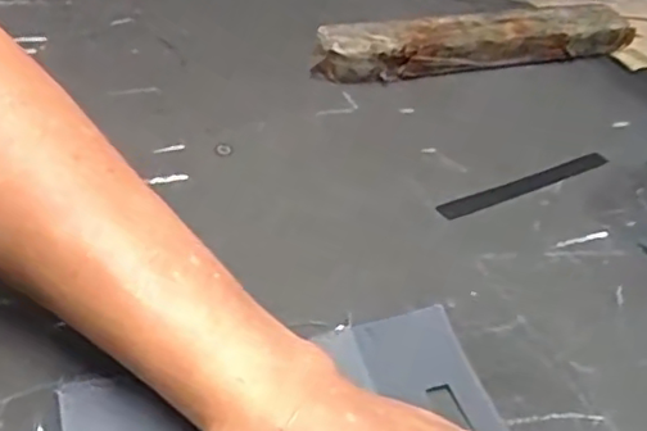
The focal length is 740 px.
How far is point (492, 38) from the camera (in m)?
0.557
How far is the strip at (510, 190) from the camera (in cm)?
46.3
